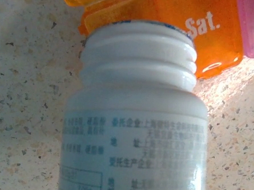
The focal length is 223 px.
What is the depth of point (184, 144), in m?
0.06
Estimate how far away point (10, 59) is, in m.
0.10
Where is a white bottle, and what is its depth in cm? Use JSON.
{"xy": [135, 149], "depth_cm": 5.4}
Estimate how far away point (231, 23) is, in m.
0.08
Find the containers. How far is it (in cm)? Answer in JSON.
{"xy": [209, 30], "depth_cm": 8.3}
